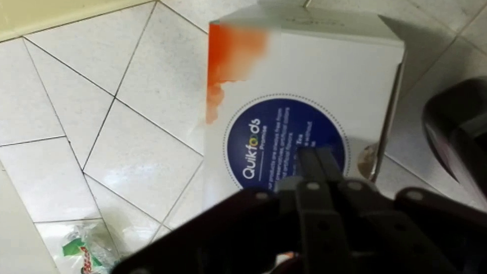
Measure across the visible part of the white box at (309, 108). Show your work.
Physical span ~ 9.5 cm
Opposite edges: (207, 105), (392, 112)
Span in pixels = sqrt((392 - 207)**2 + (112 - 105)**2) = 185 px
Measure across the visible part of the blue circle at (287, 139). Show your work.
Physical span ~ 6.3 cm
Opposite edges: (226, 156), (335, 126)
Span in pixels = sqrt((335 - 226)**2 + (156 - 126)**2) = 113 px
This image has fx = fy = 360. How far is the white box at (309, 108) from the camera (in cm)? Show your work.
Depth = focal length * physical span / span in pixels = 360 * 9.5 / 185 = 18.5 cm
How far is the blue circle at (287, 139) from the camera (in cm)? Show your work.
Depth = focal length * physical span / span in pixels = 360 * 6.3 / 113 = 20.1 cm
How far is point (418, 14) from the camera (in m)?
0.28
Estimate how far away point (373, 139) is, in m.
0.18
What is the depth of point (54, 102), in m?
0.39
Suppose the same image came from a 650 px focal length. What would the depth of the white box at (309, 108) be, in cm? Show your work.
Depth = focal length * physical span / span in pixels = 650 * 9.5 / 185 = 33.4 cm
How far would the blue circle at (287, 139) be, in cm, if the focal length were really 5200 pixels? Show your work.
Depth = focal length * physical span / span in pixels = 5200 * 6.3 / 113 = 289.9 cm
